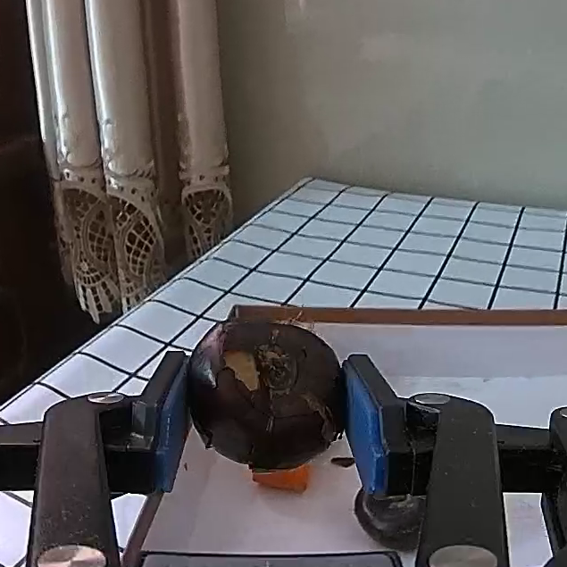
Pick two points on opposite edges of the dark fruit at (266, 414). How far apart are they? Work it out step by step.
True span ≈ 3.2 cm
Opposite edges: (266, 321), (266, 469)
Apparent span = 469 - 321 = 148 px
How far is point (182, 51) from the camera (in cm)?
67.6
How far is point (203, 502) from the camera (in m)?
0.28
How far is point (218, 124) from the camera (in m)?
0.72
